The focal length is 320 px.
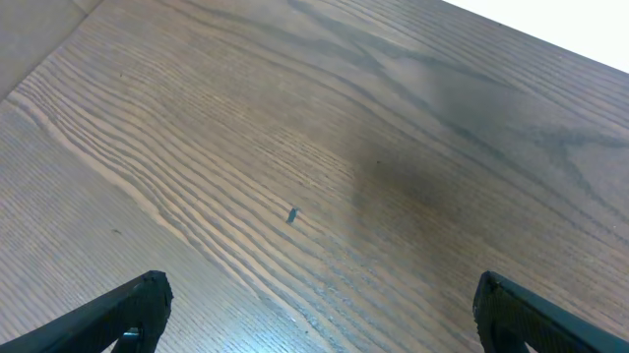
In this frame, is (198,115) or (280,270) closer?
(280,270)

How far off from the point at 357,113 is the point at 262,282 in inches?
7.09

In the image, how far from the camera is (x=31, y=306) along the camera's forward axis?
0.287m

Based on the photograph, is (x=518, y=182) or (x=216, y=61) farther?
(x=216, y=61)

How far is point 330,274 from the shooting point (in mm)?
268

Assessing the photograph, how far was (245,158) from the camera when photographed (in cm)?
31.1

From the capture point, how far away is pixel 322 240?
27.8cm

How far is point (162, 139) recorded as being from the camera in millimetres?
329

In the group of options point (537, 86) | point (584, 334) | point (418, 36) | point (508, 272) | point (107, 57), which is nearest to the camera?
point (584, 334)

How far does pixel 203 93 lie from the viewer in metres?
0.342

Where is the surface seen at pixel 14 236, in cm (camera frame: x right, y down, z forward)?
(-29.4, 5.9, 31.1)

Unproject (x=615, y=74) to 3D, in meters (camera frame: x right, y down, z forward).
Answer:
(0.282, -0.096, 0.296)

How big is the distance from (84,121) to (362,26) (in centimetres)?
32.2

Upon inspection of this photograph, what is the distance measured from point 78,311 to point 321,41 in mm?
334

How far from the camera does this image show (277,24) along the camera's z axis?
0.361m

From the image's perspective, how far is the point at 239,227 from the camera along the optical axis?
290 millimetres

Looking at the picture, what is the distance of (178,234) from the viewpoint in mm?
294

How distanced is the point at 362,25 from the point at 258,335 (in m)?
0.324

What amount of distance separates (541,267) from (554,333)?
0.233 meters

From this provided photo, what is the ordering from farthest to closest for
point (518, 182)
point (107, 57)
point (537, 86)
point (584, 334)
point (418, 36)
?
point (107, 57) > point (418, 36) > point (537, 86) > point (518, 182) > point (584, 334)

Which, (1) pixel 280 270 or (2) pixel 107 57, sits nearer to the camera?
(1) pixel 280 270

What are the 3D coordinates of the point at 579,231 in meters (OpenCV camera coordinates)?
(0.216, 0.045, 0.257)

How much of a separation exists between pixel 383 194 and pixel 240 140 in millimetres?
148
